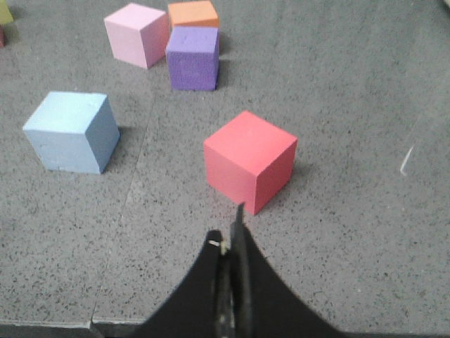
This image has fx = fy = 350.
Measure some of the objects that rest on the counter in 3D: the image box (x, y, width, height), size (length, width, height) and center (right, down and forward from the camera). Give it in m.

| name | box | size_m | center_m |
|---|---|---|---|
| pink cube | [204, 111, 93, 104] | [0.063, 0.060, 0.060] | [0.024, -0.003, 0.328] |

